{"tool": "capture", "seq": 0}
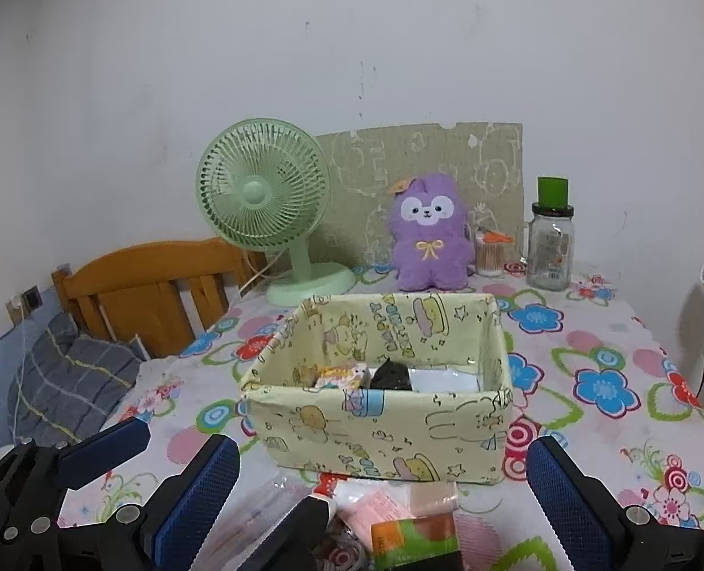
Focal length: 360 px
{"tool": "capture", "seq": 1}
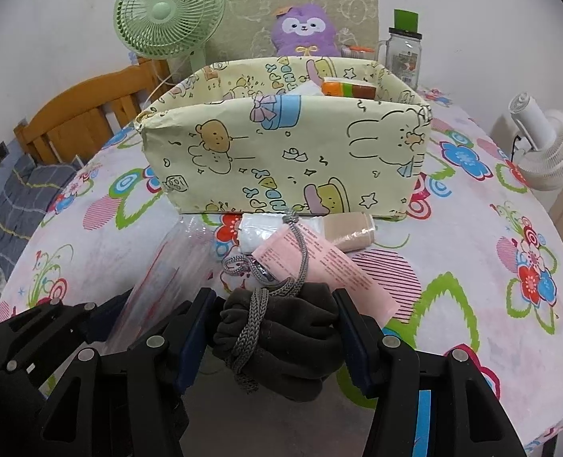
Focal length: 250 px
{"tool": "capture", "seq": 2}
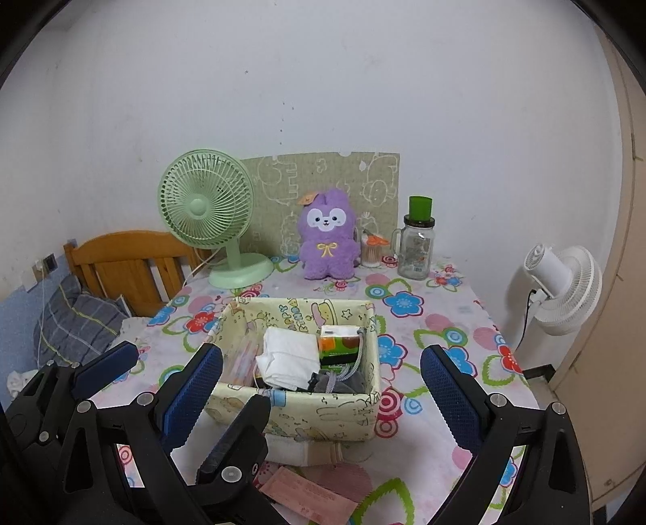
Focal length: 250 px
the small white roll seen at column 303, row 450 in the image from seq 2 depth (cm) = 21.8
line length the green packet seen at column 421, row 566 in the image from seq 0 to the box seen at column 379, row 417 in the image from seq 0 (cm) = 10.2
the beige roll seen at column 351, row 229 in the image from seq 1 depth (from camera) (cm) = 15.9
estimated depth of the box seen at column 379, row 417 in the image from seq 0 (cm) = 22.2
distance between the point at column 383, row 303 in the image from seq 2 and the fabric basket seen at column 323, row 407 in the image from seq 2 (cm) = 31.5
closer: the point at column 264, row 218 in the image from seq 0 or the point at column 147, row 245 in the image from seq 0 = point at column 264, row 218 in the image from seq 0
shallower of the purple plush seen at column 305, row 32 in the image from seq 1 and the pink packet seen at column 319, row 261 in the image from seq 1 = pink packet
